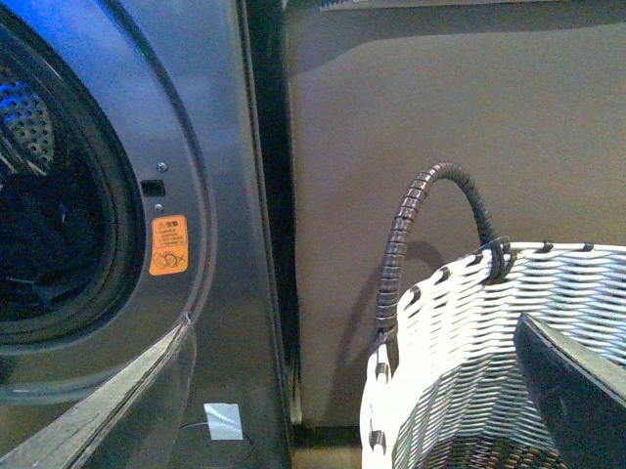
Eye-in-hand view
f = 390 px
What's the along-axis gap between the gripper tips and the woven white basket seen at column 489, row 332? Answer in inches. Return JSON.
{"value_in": 7.4}

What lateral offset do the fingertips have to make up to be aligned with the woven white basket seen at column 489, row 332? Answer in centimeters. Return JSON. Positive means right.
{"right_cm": 15.1}

